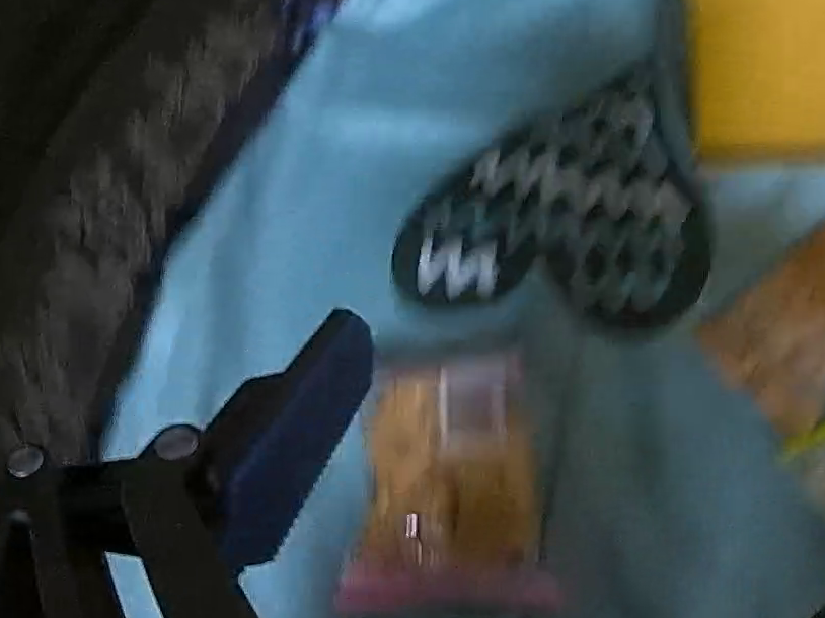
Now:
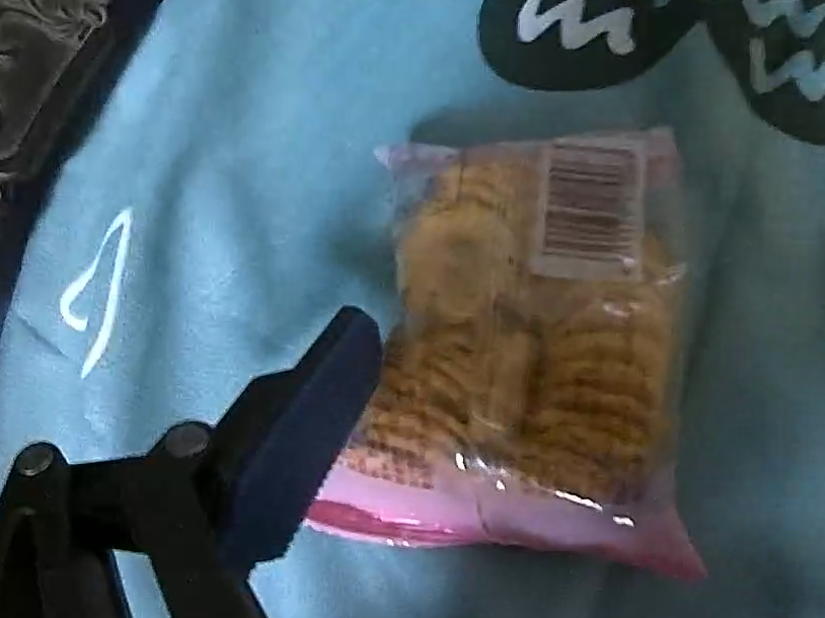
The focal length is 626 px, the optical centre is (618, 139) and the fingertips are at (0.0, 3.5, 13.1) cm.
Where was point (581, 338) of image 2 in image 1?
[474, 484]
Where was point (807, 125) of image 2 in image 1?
[614, 326]
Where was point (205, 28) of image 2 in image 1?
[201, 291]
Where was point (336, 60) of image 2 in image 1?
[298, 303]
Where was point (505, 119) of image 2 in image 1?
[417, 346]
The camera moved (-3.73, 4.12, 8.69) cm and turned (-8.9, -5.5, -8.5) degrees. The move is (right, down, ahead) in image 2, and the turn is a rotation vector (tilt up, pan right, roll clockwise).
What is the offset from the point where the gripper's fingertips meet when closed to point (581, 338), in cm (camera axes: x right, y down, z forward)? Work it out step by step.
Same point in image 1: (474, 484)
Lens distortion: too large to triangulate
Estimated depth ≈ 10.6 cm
Right of the camera = (x - centre x) × depth / focal length = (581 - 618) × 10.6 / 626 = -0.6 cm
Down from the camera = (y - centre y) × depth / focal length = (338 - 139) × 10.6 / 626 = 3.4 cm
From the fingertips = (right, down, depth) - fingertips = (-0.6, 3.4, 10.6) - (0.0, 3.5, 13.1) = (-0.6, -0.1, -2.5) cm
If I closed now, would that point be between the fingertips? yes
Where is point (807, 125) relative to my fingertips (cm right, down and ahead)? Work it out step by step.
Same point in image 1: (614, 326)
Lens distortion: small
Corrected for the turn = (614, 326) rotated by (8.9, 5.5, 8.5) degrees = (654, 226)
Shift in x = 654 - 807 = -153 px
Pixels from centre = 654 - 618 = 36 px
Depth = (focal length × move right - pixels from centre × move ahead) / shift = (626 × (-3.73) - 36 × 8.69) / (-153) = (-2334.98 - 312.84) / (-153) = -2647.82 / (-153) = 17.3 cm
Right of the camera ≈ 5.4 cm
Down from the camera ≈ -0.4 cm
From the fingertips = (right, down, depth) - fingertips = (5.4, -0.4, 17.3) - (0.0, 3.5, 13.1) = (5.4, -3.9, 4.2) cm
If I closed now, would that point be between the fingertips? no
